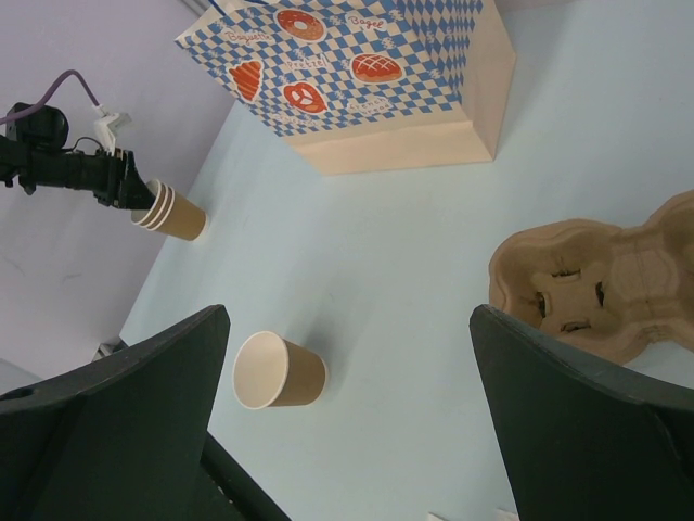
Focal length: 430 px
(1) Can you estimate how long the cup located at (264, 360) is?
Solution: 11.1 cm
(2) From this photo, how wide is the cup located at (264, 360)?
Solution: 7.5 cm
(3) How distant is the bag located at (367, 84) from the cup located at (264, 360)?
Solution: 33.1 cm
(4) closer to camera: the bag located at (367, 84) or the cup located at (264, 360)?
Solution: the bag
